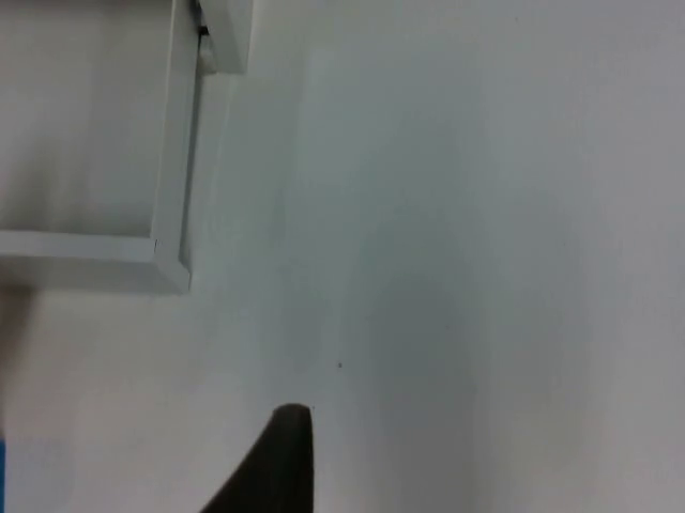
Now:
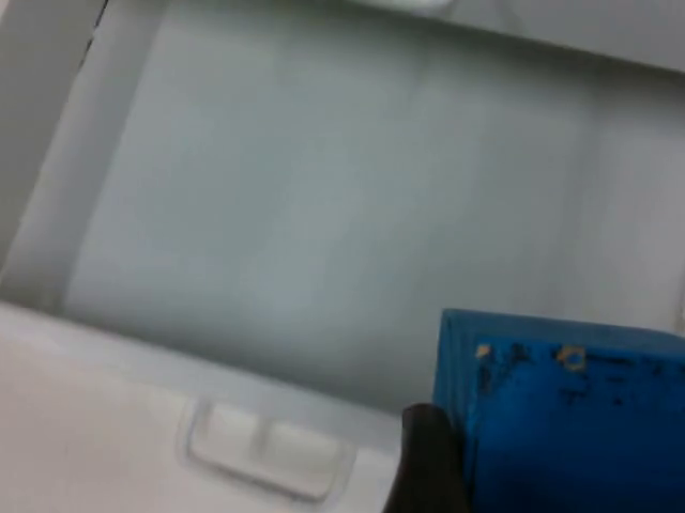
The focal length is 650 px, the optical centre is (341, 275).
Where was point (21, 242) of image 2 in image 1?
out of view
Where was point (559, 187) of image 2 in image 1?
[105, 78]
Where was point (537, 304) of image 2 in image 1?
[101, 167]
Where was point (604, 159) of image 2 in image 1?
[121, 48]
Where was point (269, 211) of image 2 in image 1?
out of view
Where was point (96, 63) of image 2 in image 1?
out of view
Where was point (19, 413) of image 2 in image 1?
out of view
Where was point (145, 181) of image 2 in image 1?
out of view
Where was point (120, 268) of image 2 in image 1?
out of view
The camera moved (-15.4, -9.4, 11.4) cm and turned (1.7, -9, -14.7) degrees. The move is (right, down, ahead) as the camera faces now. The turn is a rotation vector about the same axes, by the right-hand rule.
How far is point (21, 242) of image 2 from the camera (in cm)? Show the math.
Same point in image 1: out of view, so can't triangulate
Depth ~ 33.1 cm
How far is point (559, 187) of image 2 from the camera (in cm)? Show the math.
Same point in image 1: (105, 78)
Lens distortion: small
With the camera's turn undone = (105, 78) rotated by (-1.7, 9, 14.7) degrees = (267, 67)
Shift in x = 267 - 559 = -292 px
Pixels from centre = 267 - 341 = -74 px
Depth = (focal length * move right - pixels from centre * move ahead) / shift = (650 * (-15.4) - (-74) * 11.4) / (-292) = (-10010 - (-843.6)) / (-292) = -9166.4 / (-292) = 31.4 cm
